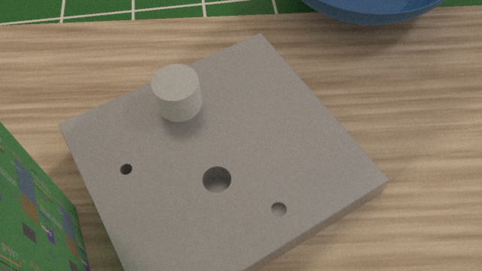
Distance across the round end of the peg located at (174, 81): 0.029 m
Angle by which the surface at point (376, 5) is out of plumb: 90°
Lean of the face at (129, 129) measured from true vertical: 90°
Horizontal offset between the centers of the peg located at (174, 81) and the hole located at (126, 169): 0.056 m
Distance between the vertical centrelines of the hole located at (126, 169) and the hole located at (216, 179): 0.054 m
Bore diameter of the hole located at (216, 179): 0.017 m
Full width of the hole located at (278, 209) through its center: 0.009 m
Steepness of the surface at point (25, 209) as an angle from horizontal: 90°
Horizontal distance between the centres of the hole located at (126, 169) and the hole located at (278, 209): 0.093 m
